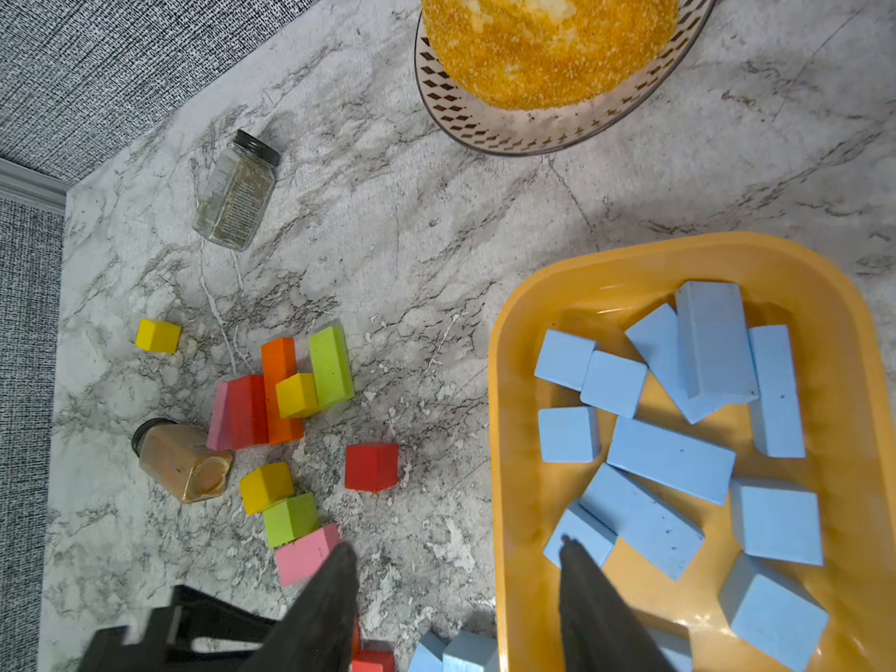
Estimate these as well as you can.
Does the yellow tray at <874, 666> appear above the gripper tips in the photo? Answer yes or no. no
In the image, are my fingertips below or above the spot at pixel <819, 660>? above
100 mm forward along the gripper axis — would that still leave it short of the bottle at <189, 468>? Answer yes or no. yes
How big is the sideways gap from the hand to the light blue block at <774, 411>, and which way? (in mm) right by 154
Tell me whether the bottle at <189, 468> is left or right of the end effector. left
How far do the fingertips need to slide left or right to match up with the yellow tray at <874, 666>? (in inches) right by 6.8
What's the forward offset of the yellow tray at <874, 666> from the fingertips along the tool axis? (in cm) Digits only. 3.2
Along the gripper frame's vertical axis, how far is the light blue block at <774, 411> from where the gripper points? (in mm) down by 30
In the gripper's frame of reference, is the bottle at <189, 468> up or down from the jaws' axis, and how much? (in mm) down by 178
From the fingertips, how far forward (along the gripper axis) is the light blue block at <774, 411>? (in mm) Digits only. 101
